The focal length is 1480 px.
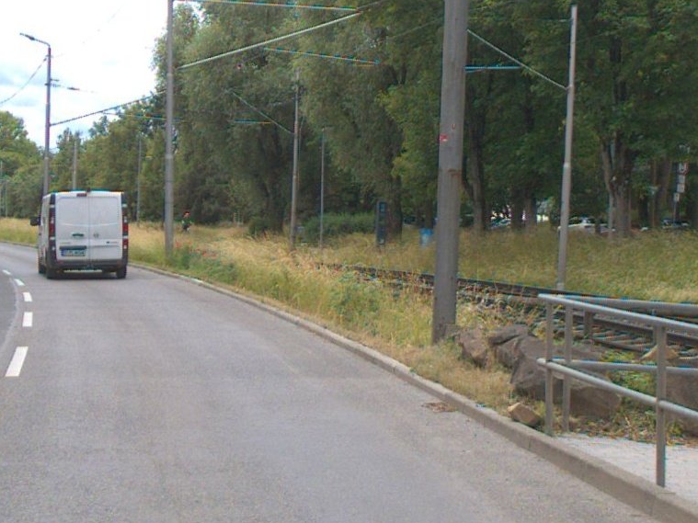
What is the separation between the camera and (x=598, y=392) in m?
10.8

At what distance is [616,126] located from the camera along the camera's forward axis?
155 feet

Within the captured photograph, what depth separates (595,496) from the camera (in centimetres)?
825

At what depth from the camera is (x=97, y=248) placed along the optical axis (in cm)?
3302

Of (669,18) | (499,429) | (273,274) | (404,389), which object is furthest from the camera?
(669,18)

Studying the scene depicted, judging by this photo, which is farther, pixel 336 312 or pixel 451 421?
pixel 336 312

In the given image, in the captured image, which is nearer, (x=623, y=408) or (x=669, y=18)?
(x=623, y=408)

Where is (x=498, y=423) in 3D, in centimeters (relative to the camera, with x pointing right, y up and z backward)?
(105, -108, -1056)

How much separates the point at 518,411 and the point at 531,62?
4174cm

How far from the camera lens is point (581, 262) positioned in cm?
4844

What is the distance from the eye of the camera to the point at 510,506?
7947 mm

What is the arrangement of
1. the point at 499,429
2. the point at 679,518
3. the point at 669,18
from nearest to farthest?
the point at 679,518
the point at 499,429
the point at 669,18

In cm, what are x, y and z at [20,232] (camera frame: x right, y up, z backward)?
(-1617, 135, -7223)

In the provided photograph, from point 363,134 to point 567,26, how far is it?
27900 mm

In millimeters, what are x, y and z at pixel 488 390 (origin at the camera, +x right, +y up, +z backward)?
(1066, -938, -11518)

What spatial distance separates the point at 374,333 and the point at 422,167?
133ft

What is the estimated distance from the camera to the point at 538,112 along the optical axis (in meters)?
55.1

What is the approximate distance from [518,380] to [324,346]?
5.40 m

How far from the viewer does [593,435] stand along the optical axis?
10426mm

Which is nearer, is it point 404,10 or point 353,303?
point 353,303

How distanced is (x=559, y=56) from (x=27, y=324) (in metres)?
32.5

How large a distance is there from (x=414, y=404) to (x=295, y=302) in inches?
484

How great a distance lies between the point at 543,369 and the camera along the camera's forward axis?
431 inches
